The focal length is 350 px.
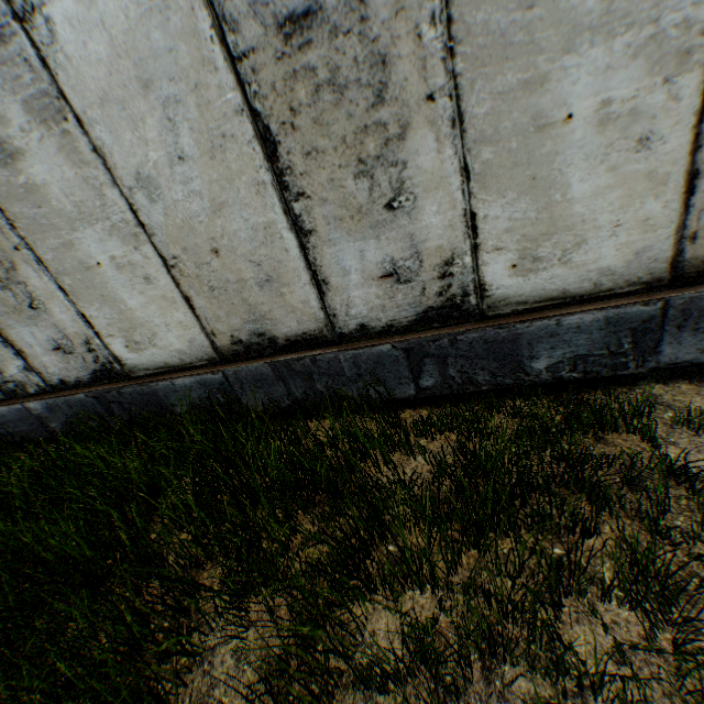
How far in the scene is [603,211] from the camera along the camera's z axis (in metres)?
2.24

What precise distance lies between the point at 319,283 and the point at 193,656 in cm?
257

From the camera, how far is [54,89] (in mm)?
2389

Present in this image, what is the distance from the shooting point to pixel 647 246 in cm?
231

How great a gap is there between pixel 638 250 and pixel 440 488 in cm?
206

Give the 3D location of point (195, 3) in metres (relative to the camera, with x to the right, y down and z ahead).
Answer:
(-0.89, -1.99, 2.01)

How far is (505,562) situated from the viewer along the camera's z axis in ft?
6.51

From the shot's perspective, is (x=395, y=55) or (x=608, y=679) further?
(x=395, y=55)

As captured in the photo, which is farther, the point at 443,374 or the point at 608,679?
the point at 443,374

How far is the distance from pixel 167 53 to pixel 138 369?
285 centimetres

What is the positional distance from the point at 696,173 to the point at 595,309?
3.03 feet

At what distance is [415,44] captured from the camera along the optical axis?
195 centimetres

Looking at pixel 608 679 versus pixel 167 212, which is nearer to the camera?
pixel 608 679

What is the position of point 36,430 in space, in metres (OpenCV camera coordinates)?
(-4.25, 1.06, 4.75)

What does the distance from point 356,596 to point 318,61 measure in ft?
10.1

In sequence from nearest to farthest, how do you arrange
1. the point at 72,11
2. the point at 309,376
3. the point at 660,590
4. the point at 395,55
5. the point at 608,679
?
1. the point at 608,679
2. the point at 660,590
3. the point at 395,55
4. the point at 72,11
5. the point at 309,376

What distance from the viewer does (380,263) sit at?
8.79 ft

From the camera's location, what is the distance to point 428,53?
1.96m

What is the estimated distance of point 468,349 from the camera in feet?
9.57

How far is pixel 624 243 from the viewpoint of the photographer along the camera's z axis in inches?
91.3

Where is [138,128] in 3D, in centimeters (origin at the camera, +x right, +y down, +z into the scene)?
(-148, -155, 243)

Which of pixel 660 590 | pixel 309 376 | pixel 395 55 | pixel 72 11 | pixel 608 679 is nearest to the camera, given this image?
pixel 608 679

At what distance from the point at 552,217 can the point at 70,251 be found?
3.87 m
